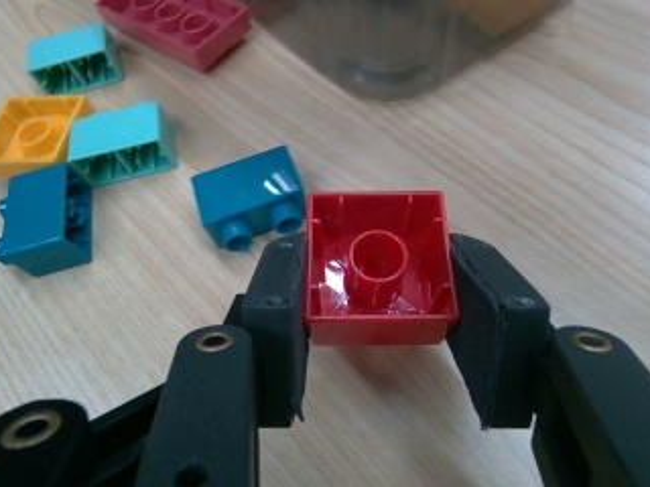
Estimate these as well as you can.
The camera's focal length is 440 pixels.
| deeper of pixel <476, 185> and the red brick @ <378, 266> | Pixel <476, 185> |
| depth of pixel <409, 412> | 0.111 m |
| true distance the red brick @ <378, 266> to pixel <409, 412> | 0.040 m |
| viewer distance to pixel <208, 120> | 0.171 m |
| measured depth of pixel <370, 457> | 0.108 m |
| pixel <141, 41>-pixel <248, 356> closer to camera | Pixel <248, 356> |
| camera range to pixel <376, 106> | 0.164 m |
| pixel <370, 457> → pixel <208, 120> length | 0.130 m |
